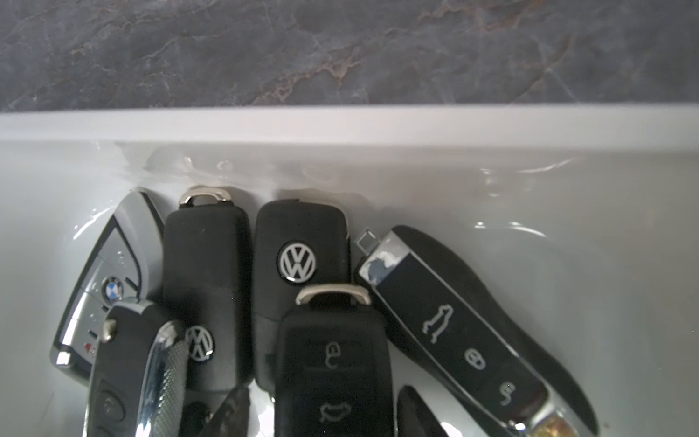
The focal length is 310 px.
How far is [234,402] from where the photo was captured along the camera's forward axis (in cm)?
8.2

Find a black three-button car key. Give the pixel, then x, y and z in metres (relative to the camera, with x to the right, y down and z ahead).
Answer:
[333, 373], at (-0.005, 0.039, 0.084)

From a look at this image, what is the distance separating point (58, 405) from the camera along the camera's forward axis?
0.130 m

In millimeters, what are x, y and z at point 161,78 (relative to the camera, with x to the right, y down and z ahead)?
(-82, -57, 129)

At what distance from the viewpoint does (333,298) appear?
9.5 centimetres

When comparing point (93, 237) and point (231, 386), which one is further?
point (93, 237)

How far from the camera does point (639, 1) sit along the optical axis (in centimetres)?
10.3

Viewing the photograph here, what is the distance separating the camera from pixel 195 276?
10.7 cm

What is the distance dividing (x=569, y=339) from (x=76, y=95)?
0.218 m

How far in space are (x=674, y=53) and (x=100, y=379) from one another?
20.3 cm

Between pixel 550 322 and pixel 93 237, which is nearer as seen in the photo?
pixel 550 322

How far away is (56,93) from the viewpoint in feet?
0.453

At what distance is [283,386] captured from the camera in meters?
0.085

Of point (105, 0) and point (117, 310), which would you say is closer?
point (117, 310)

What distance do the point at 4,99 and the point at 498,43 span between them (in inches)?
8.94

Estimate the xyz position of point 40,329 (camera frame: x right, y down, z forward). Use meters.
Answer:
(-0.135, 0.045, 0.125)

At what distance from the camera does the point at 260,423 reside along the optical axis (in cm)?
12.1

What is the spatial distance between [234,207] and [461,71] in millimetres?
91
